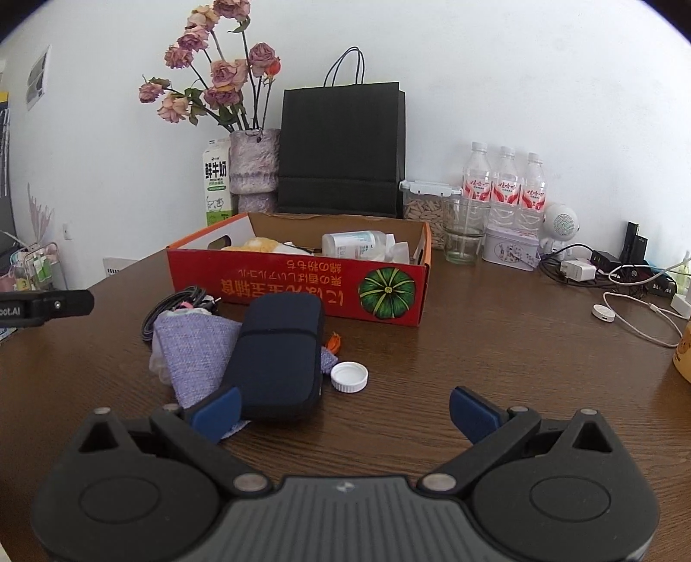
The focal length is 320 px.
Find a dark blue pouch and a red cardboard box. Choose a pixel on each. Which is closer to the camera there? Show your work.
Dark blue pouch: pixel (277, 350), depth: about 23.0 cm
Red cardboard box: pixel (298, 280), depth: about 34.5 cm
Compare the depths: 23.0 < 34.5
Answer: dark blue pouch
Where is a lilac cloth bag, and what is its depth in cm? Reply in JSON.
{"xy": [194, 350], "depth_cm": 20.6}
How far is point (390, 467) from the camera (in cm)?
18.8
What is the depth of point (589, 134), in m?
0.474
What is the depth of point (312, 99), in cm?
54.6
